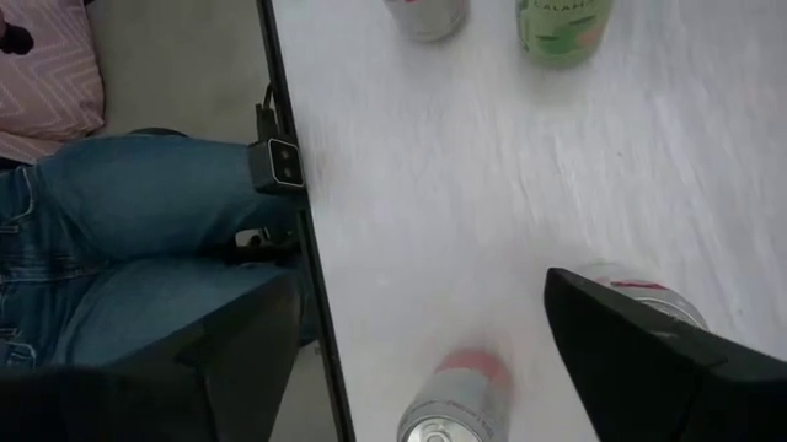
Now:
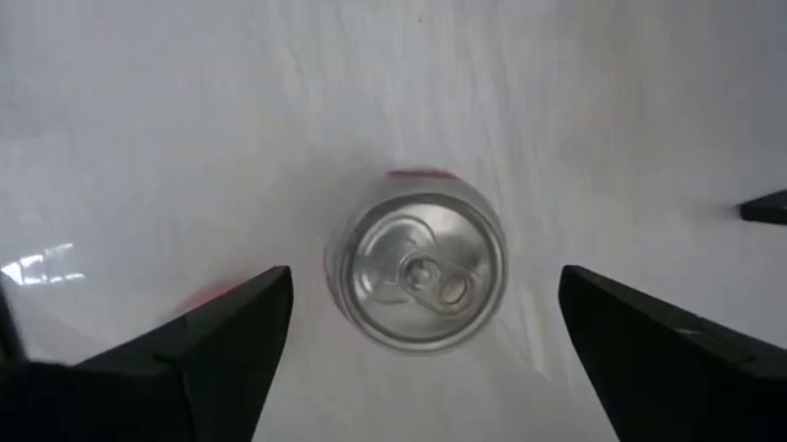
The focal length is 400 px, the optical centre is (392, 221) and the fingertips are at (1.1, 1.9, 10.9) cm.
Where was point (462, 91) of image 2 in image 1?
[661, 203]
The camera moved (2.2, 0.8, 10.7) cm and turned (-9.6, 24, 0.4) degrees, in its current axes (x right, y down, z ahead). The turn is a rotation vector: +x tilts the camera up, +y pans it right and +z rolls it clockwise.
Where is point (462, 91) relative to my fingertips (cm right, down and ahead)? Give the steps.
Same point in image 1: (661, 203)
Lens distortion: small
With the camera's turn undone = (661, 203) rotated by (9.6, -24, -0.4) degrees = (464, 141)
Parallax in y = 141 - 91 = 50 px
Pixels from centre = 141 - 221 = -80 px
Depth = (focal length · move down - pixels from centre · move ahead) / parallax = (400 · 0.8 - (-80) · 10.7) / 50 = (320 - (-856)) / 50 = 1176 / 50 = 23.5 cm
Right of the camera = (x - centre x) · depth / focal length = (462 - 392) · 23.5 / 400 = 4.1 cm
Down from the camera = (y - centre y) · depth / focal length = (91 - 221) · 23.5 / 400 = -7.6 cm
From the fingertips = (right, down, depth) - fingertips = (4.1, -7.6, 23.5) - (1.1, 1.9, 10.9) = (3.0, -9.5, 12.6) cm
Between the fingers? no
